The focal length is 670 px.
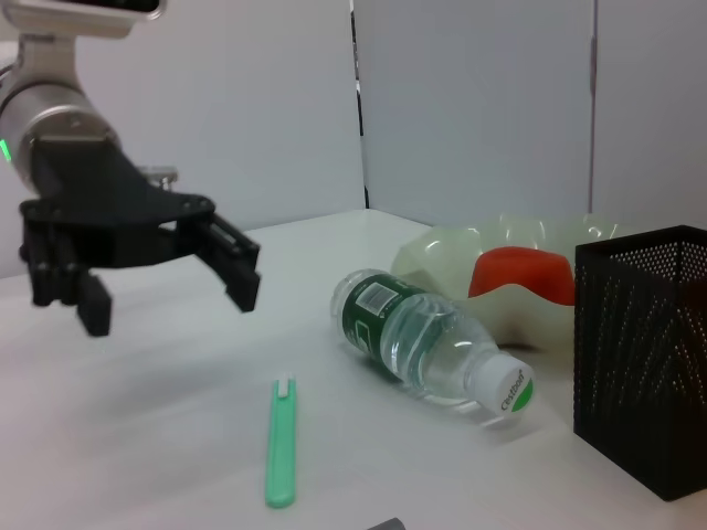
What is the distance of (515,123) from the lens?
2.229 feet

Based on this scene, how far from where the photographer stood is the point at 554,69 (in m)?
0.62

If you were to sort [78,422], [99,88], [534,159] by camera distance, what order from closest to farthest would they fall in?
[78,422], [534,159], [99,88]

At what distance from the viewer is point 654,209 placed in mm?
563

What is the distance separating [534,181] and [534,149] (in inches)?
1.27

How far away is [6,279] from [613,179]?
25.30 inches

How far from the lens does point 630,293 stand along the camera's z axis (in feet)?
1.03

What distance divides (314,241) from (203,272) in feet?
0.50

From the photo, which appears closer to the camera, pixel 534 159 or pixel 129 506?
pixel 129 506

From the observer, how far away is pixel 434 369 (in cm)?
40.8

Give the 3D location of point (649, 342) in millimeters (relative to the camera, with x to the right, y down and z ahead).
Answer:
(132, 35, 310)

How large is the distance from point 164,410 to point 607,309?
28.2 cm

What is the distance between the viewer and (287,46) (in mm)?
856

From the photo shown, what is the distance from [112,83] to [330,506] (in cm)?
62.3

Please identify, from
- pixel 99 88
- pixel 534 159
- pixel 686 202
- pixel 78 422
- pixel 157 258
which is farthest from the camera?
pixel 99 88

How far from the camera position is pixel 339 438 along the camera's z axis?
0.39 metres

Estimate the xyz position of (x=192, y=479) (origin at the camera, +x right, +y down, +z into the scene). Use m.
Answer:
(-0.091, 0.115, 0.365)

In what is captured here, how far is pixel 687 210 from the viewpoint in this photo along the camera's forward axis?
538 millimetres

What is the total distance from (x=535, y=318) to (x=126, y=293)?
421 mm

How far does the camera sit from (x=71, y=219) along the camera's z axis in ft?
1.02

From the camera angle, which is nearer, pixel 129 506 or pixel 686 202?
pixel 129 506

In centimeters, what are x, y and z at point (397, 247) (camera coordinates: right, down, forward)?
(4.2, -2.2, 76.5)

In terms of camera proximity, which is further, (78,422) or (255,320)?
(255,320)
